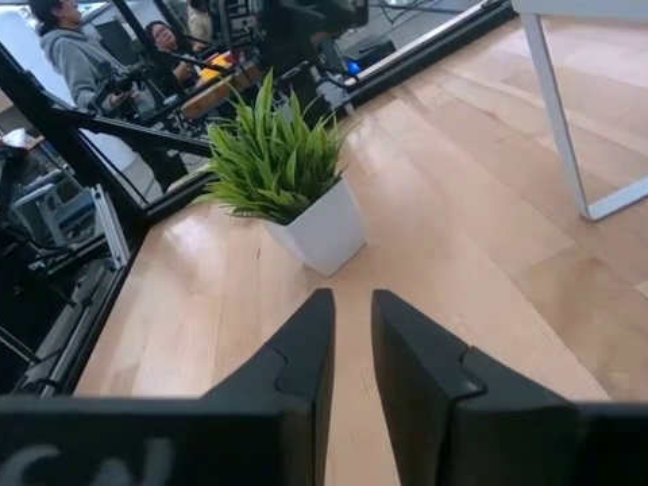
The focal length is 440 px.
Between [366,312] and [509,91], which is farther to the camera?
[509,91]

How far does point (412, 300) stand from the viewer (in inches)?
12.41

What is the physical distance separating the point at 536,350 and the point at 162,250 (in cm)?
53.9

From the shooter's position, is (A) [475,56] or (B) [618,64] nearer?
(B) [618,64]

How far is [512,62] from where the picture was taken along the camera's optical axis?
0.548 meters

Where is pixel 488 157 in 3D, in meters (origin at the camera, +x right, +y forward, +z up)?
(0.151, 0.408, 0.079)

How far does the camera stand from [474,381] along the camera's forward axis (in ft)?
0.208

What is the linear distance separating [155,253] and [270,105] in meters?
0.377

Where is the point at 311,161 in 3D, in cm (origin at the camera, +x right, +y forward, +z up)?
(-1.1, 36.6, 6.8)

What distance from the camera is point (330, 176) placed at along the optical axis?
374mm

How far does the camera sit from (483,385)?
6.2cm

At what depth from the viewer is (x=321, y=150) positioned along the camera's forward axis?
1.196ft

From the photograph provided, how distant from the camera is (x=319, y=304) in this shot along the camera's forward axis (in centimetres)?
9.5

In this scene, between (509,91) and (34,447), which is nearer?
(34,447)

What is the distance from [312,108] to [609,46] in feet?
1.322

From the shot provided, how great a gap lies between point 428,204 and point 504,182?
6.4cm

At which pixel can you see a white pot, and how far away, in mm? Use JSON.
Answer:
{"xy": [326, 231], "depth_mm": 380}

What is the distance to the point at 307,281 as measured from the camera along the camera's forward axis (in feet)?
1.327
